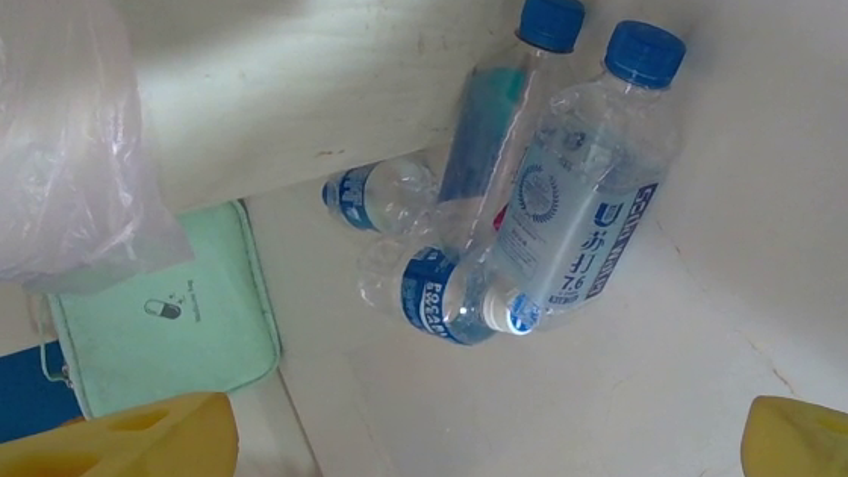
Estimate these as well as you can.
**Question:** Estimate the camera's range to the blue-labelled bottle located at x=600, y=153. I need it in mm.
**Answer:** That's 262 mm.

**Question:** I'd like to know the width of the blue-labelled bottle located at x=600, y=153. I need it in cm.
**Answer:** Something like 6.3 cm.

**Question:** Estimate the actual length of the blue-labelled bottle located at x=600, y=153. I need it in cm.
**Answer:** Roughly 14.3 cm at its longest.

